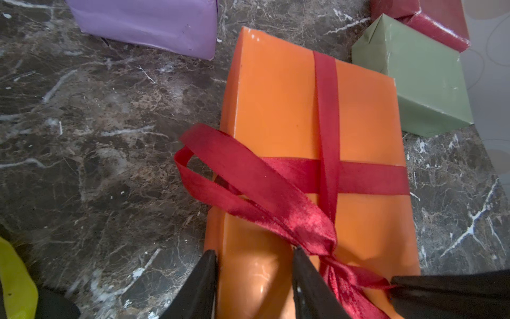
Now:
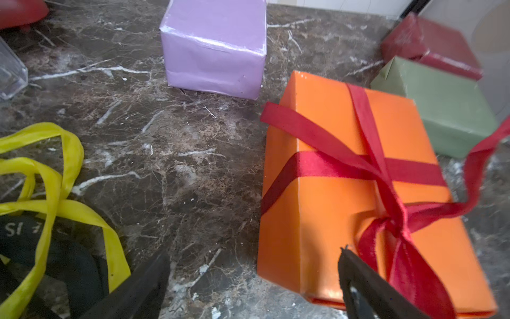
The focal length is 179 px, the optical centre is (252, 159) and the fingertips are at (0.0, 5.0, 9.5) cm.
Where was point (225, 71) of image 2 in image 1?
[160, 17]
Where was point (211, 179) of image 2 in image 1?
[148, 166]
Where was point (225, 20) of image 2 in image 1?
out of view
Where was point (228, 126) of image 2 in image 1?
[173, 96]
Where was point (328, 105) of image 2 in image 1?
[284, 83]
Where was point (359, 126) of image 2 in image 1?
[317, 116]
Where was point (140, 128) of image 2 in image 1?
[40, 95]
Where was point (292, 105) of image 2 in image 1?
[235, 83]
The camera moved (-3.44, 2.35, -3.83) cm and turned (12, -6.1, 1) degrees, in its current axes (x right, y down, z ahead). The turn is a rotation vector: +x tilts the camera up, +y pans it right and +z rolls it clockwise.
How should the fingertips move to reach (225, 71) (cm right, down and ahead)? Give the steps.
In image 1: (160, 17)
Lens distortion: small
With the camera's turn undone = (160, 17) rotated by (-12, 6.1, -1) degrees = (191, 76)
Disparity in x = 191 - 225 = -34 px
Pixels from centre = 191 - 252 = -61 px
Depth = (focal length * move right - pixels from centre * move ahead) / disparity = (179 * (-3.44) - (-61) * (-3.83)) / (-34) = (-615.76 - 233.63) / (-34) = -849.39 / (-34) = 25.0 cm
Right of the camera: about -3.9 cm
Down from the camera: about -11.5 cm
Offset = (right, down, depth) - fingertips = (-3.9, -11.5, 25.0) - (0.0, 5.0, 9.5) = (-3.9, -16.5, 15.5) cm
Would the fingertips close on that exact spot? no
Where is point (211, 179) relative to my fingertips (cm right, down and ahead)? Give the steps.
In image 1: (148, 166)
Lens distortion: small
With the camera's turn undone = (148, 166) rotated by (-12, 6.1, -1) degrees = (170, 205)
Disparity in x = 170 - 211 = -41 px
Pixels from centre = 170 - 252 = -82 px
Depth = (focal length * move right - pixels from centre * move ahead) / disparity = (179 * (-3.44) - (-82) * (-3.83)) / (-41) = (-615.76 - 314.06) / (-41) = -929.82 / (-41) = 22.7 cm
Right of the camera = (x - centre x) * depth / focal length = (211 - 252) * 22.7 / 179 = -5.2 cm
Down from the camera = (y - centre y) * depth / focal length = (179 - 159) * 22.7 / 179 = 2.5 cm
Offset = (right, down, depth) - fingertips = (-5.2, 2.5, 22.7) - (0.0, 5.0, 9.5) = (-5.2, -2.5, 13.2) cm
Would the fingertips close on that exact spot? no
